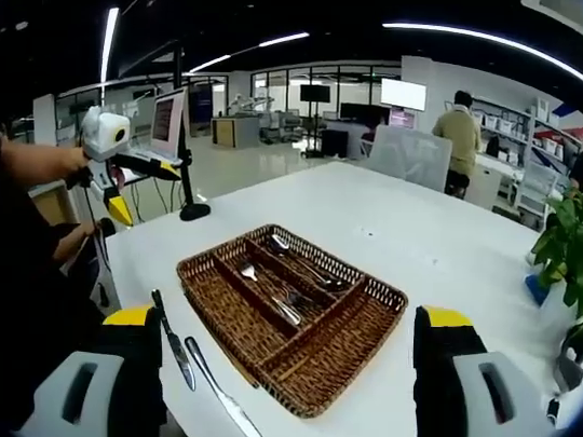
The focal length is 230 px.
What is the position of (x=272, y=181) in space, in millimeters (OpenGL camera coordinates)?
(-77, 151, -926)

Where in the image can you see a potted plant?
[579, 241]

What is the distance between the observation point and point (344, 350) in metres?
0.298

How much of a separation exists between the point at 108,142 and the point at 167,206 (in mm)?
2558

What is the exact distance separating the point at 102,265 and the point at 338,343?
106.9cm

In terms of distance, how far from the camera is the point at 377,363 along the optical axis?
0.280m

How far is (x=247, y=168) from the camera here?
3.773 metres

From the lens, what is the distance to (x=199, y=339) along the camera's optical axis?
307 mm

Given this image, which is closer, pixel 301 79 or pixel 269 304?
pixel 269 304

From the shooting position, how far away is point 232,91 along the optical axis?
17.816 ft

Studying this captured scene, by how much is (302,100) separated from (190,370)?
445.3 cm

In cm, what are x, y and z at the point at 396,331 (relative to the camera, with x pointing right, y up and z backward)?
(18.4, -19.7, -33.1)

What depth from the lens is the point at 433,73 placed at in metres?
3.467

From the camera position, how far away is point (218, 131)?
16.639 feet

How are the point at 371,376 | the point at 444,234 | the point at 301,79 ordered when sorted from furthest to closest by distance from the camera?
the point at 301,79 → the point at 444,234 → the point at 371,376

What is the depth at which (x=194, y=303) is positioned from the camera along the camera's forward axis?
34.8cm

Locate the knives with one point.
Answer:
[175, 351]

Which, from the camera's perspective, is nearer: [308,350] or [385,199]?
[308,350]

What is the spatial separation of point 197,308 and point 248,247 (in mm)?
183

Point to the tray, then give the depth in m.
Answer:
(217, 255), 0.451 m

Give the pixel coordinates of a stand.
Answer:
(186, 177)
